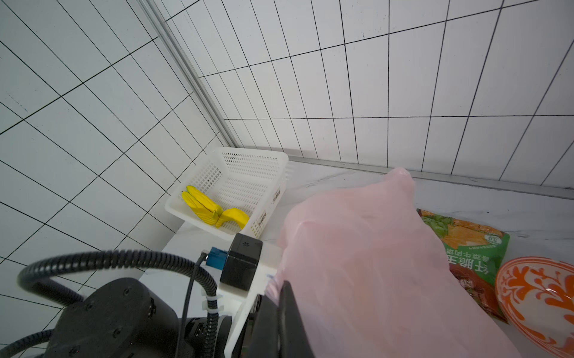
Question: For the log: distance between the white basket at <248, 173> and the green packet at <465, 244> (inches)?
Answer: 22.7 inches.

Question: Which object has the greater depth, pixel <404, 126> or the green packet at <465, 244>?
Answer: Pixel <404, 126>.

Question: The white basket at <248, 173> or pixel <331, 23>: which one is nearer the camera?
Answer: Pixel <331, 23>.

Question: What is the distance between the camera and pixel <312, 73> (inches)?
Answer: 19.0 inches.

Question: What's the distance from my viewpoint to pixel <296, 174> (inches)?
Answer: 25.6 inches.

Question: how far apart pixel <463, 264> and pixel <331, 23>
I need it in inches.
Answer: 18.1 inches.

